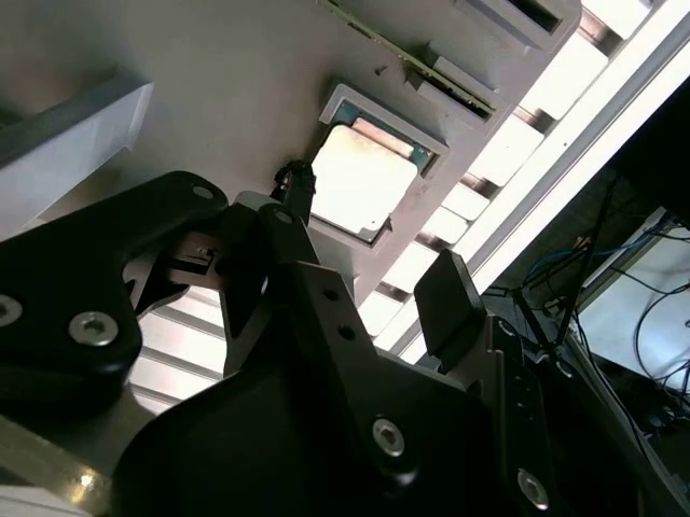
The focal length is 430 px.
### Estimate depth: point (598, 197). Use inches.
45.6 in

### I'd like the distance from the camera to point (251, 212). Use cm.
11.7 cm

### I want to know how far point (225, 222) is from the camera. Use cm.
11.0 cm

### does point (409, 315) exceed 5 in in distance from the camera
yes

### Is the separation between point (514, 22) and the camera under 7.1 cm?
no

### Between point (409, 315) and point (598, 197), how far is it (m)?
1.125 m

